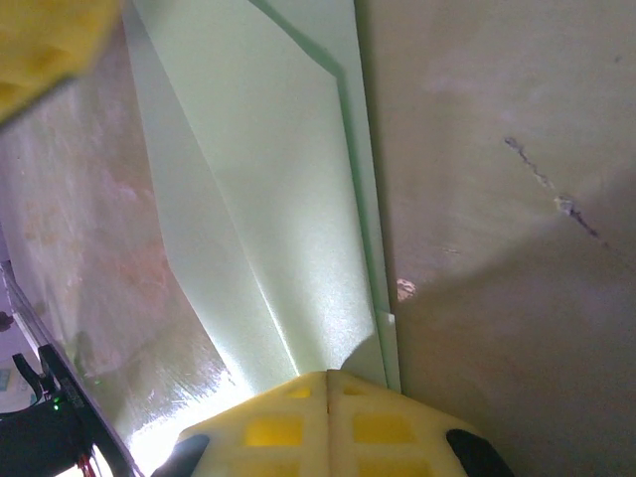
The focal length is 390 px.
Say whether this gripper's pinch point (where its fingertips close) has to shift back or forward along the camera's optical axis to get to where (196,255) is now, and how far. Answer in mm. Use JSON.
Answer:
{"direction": "forward", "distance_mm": 36}

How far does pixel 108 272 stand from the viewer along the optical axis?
7.93 inches

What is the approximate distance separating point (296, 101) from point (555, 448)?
0.255 ft

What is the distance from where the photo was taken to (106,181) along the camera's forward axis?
0.568 ft

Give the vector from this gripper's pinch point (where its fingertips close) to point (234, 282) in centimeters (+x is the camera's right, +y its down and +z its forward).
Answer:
(-2.8, -2.3, 2.3)

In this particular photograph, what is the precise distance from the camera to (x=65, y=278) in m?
0.278

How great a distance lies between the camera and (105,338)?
0.774 feet

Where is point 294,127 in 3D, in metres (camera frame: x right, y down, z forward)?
(-0.006, -0.024, 0.082)

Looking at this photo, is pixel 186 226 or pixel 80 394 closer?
pixel 186 226

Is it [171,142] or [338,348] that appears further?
[171,142]

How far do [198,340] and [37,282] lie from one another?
0.315 m

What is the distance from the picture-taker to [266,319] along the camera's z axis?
10.8 cm

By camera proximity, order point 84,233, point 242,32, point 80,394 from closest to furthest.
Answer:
point 242,32 → point 84,233 → point 80,394

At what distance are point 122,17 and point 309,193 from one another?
0.101m

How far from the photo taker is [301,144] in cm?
8.2

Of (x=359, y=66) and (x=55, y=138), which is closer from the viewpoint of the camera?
(x=359, y=66)

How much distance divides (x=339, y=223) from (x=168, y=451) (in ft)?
0.605

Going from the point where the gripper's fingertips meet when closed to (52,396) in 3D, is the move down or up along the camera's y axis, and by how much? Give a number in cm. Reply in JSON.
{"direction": "down", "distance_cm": 10.5}

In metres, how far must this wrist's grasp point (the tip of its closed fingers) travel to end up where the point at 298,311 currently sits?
0.020

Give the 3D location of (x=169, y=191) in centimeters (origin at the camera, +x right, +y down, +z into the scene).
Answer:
(-5.2, -1.6, 13.2)

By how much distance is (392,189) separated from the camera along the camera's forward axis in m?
0.071

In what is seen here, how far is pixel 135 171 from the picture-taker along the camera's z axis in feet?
0.487

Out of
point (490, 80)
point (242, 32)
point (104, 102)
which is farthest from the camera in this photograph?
point (104, 102)

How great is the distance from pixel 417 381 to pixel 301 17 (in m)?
0.076

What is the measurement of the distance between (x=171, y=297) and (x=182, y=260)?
0.92 inches

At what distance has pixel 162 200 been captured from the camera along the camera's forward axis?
138 mm

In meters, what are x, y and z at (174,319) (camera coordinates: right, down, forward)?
(-0.059, 0.032, 0.154)
